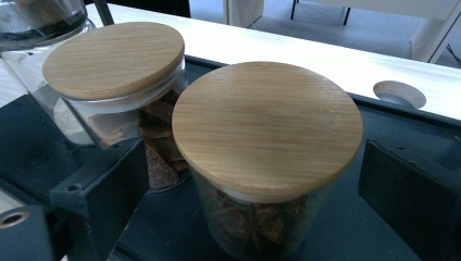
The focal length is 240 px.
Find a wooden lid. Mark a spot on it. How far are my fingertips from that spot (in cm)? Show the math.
Where the fingertips would meet: pixel (248, 144), depth ≈ 11.2 cm
Wooden lid: pixel (114, 61), depth ≈ 11.0 cm
Ahead = object depth - fingertip depth = 11.0 - 11.2 = -0.2 cm
Right of the fingertips ≈ -6.3 cm
Down from the fingertips ≈ -3.9 cm
Total distance = √(ahead² + right² + down²) = √((-0.2)² + (-6.3)² + (-3.9)²) = 7.4 cm
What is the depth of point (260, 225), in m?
0.091
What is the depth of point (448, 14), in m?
1.123
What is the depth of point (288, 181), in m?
0.067
